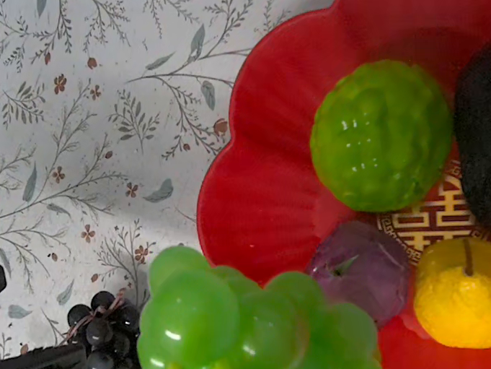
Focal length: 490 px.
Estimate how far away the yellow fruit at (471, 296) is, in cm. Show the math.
Real span ≈ 4.9 cm
Opposite edges: (469, 347), (475, 239)
Span in the image = √((475 - 469)² + (347 - 239)²) = 108 px
Distance from the camera = focal length × real span / span in the image = 490 × 4.9 / 108 = 22.2 cm
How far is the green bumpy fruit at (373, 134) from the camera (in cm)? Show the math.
Real span ≈ 6.6 cm
Opposite edges: (315, 119), (447, 154)
Span in the image = √((447 - 315)² + (154 - 119)²) = 137 px
Distance from the camera = focal length × real span / span in the image = 490 × 6.6 / 137 = 23.6 cm
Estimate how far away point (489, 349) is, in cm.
25.7
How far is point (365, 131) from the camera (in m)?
0.235
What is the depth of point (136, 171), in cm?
39.2
